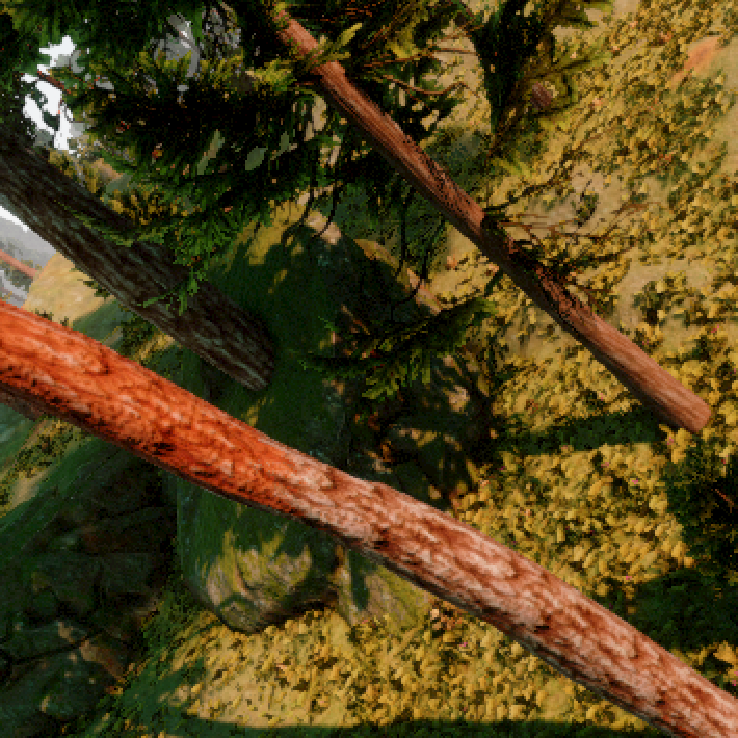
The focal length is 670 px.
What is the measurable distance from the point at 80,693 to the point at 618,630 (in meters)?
15.3

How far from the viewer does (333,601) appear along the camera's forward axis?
47.8 ft

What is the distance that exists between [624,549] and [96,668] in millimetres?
13697

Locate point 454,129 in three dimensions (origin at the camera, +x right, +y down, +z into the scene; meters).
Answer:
(3.47, -9.14, 27.48)

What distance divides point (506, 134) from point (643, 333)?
19.9 feet

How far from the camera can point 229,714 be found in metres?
14.3

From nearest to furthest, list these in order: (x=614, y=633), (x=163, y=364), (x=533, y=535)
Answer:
(x=614, y=633) → (x=533, y=535) → (x=163, y=364)

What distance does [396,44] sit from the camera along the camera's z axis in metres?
9.65

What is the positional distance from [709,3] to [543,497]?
1588 cm

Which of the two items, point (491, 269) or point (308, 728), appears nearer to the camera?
point (308, 728)

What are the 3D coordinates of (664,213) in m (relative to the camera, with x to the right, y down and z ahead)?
(7.10, -3.62, 16.04)

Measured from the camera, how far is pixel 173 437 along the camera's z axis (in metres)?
4.67

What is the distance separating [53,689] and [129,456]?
297 inches

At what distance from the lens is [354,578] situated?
45.9ft

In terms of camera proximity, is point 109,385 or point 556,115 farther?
point 556,115

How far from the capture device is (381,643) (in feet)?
43.6

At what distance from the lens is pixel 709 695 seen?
6.32m

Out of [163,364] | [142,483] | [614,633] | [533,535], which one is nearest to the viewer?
[614,633]

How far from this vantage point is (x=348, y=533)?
16.7 ft

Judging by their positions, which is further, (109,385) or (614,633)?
(614,633)

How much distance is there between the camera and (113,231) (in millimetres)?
8967

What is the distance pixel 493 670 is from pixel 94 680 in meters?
11.1

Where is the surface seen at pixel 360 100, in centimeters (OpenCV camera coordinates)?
(-7, -359, 979)
